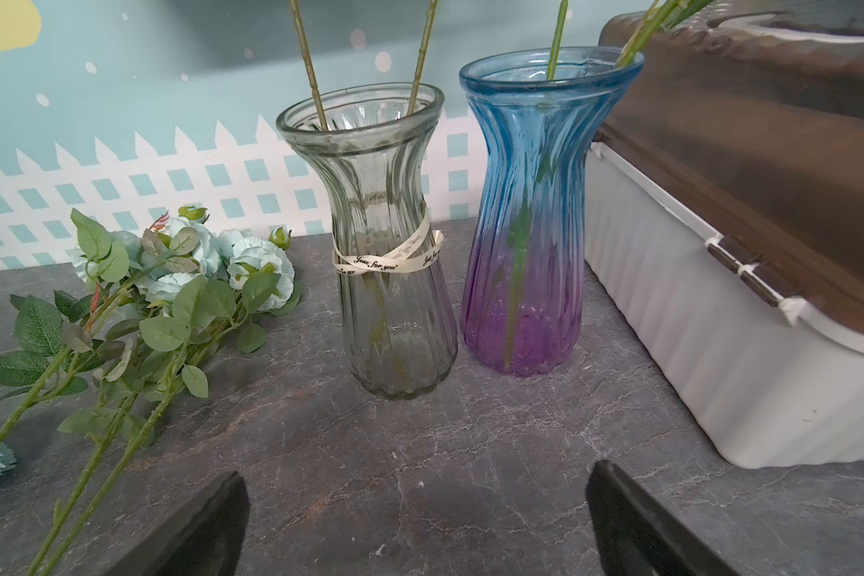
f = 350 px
Taking the blue vase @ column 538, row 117 as zero, is the gripper's sideways error toward the camera's left or right?
Left.
If the camera image were accidentally flipped horizontally twice, which side of the gripper would the blue vase be on, left or right?
Right.
